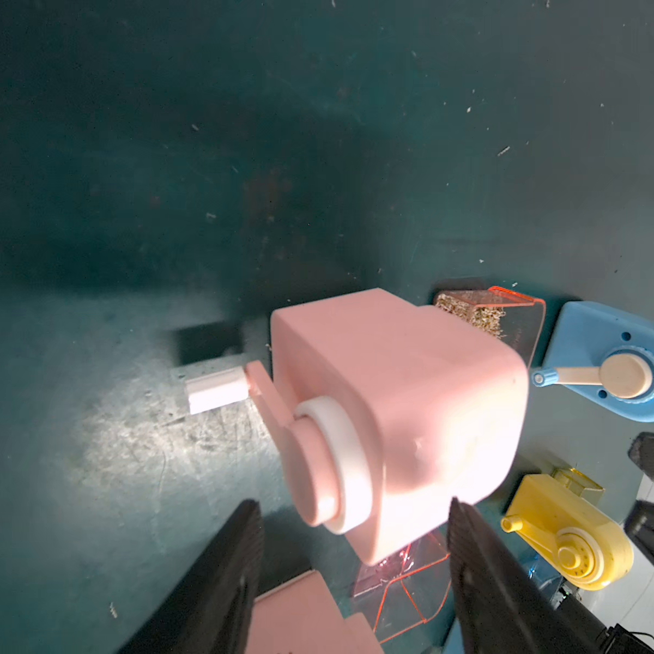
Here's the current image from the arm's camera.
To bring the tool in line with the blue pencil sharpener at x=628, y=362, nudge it right.
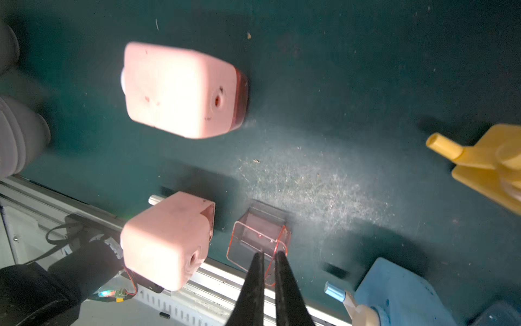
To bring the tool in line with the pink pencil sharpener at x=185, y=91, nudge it left.
